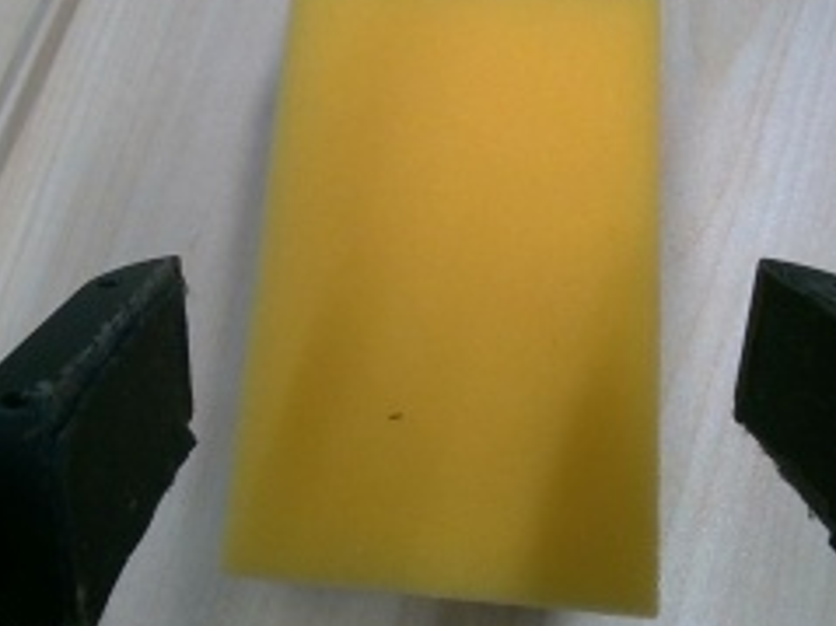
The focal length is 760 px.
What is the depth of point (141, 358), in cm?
8.2
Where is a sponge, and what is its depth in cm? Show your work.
Position in the image: (463, 271)
Edges: (260, 266), (660, 301)
Apparent span = √((660 − 260)² + (301 − 266)²) = 402 px
Physical span ≈ 6.9 cm
Distance from the camera = focal length × physical span ÷ apparent span = 760 × 6.9 ÷ 402 = 13.0 cm
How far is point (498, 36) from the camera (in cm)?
14.1
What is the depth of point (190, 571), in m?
0.153
